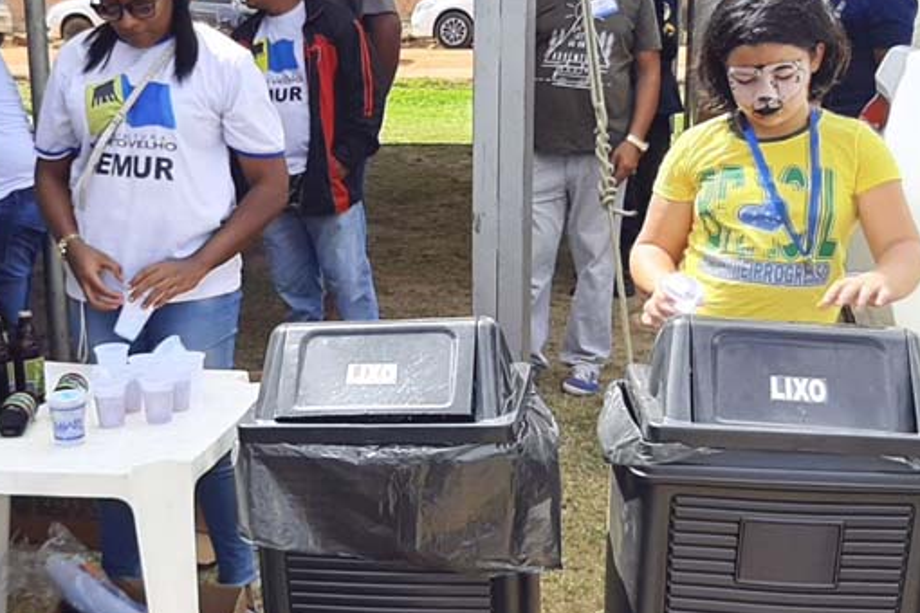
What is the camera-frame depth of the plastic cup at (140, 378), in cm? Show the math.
Opposite edges: (142, 352), (139, 412)
Actual size across the view ~ 11.0 cm
Apparent size = sqrt((142 - 139)**2 + (412 - 352)**2) = 60 px
Focal length ~ 1110 px
Depth = focal length * actual size / apparent size = 1110 * 11.0 / 60 = 203.5 cm
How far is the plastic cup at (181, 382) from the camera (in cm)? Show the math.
Opposite edges: (184, 353), (180, 412)
Actual size across the view ~ 10.8 cm
Apparent size = sqrt((184 - 180)**2 + (412 - 353)**2) = 59 px
Depth = focal length * actual size / apparent size = 1110 * 10.8 / 59 = 203.2 cm
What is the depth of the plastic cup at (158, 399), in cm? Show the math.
Opposite edges: (154, 368), (161, 424)
Actual size across the view ~ 10.2 cm
Apparent size = sqrt((161 - 154)**2 + (424 - 368)**2) = 56 px
Depth = focal length * actual size / apparent size = 1110 * 10.2 / 56 = 202.2 cm
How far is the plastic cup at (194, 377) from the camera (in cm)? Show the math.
Opposite edges: (193, 350), (190, 406)
Actual size across the view ~ 10.6 cm
Apparent size = sqrt((193 - 190)**2 + (406 - 350)**2) = 56 px
Depth = focal length * actual size / apparent size = 1110 * 10.6 / 56 = 210.1 cm
